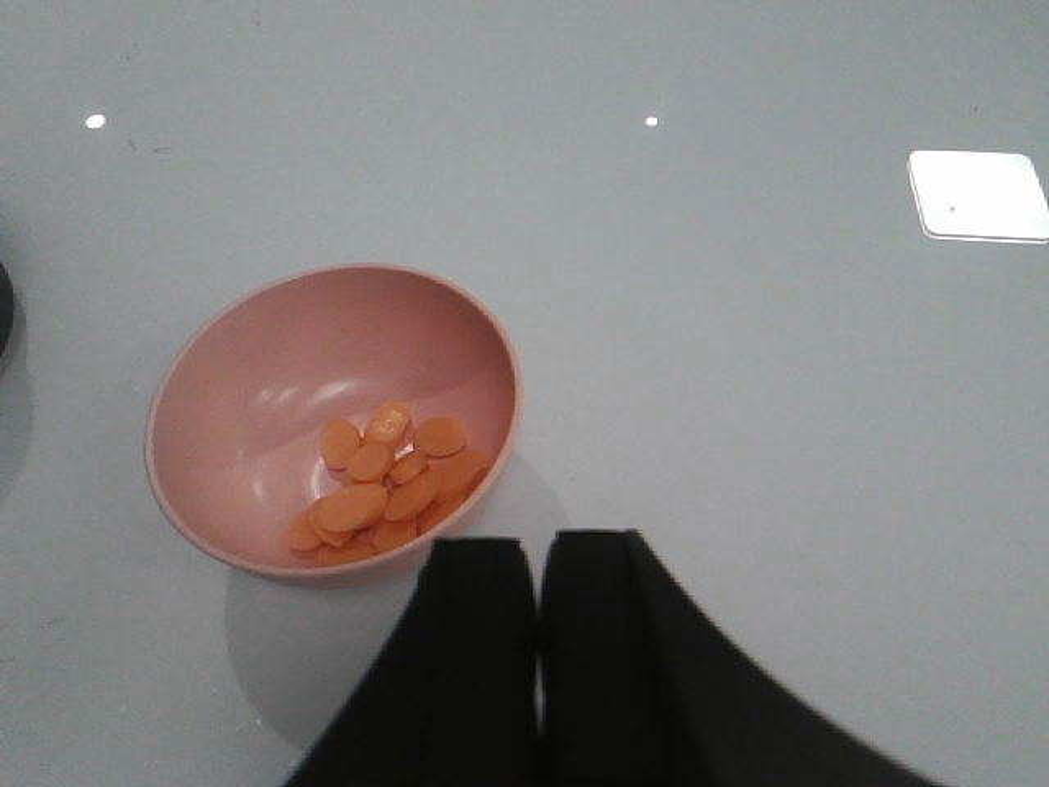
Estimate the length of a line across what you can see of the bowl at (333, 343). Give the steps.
True span: about 13.5 cm
Edge pixels: (150, 482), (517, 360)
Span in pixels = sqrt((517 - 150)^2 + (482 - 360)^2) = 387 px
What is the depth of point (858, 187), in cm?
43.0
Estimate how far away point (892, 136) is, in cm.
45.3
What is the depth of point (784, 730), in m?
0.070
